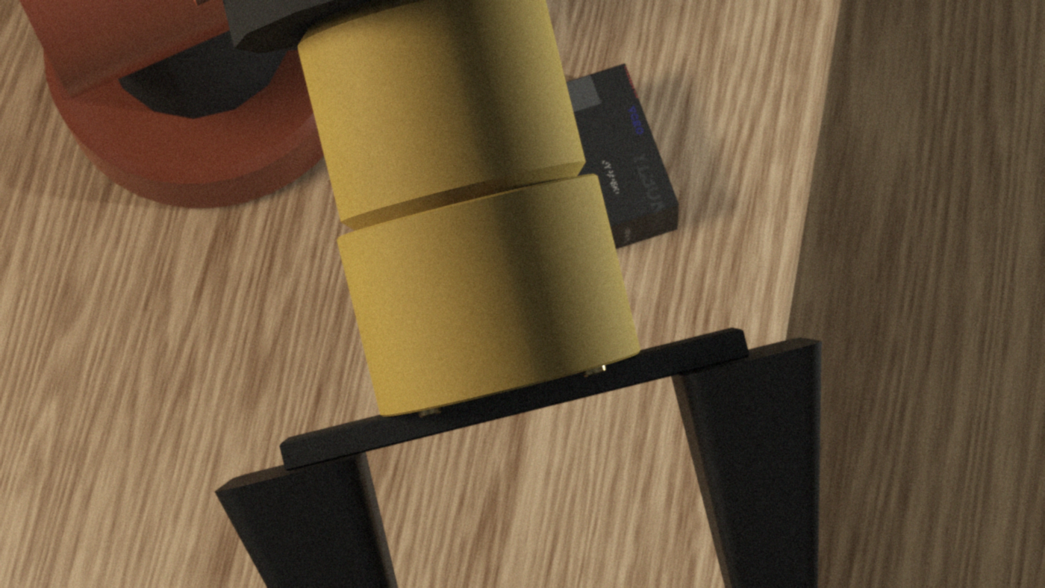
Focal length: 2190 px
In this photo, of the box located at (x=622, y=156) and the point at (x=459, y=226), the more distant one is the box located at (x=622, y=156).
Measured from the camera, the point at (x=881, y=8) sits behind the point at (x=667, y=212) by nine hundred thirty-seven millimetres.
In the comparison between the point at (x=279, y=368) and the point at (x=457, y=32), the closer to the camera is the point at (x=457, y=32).
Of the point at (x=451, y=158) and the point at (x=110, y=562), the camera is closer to the point at (x=451, y=158).
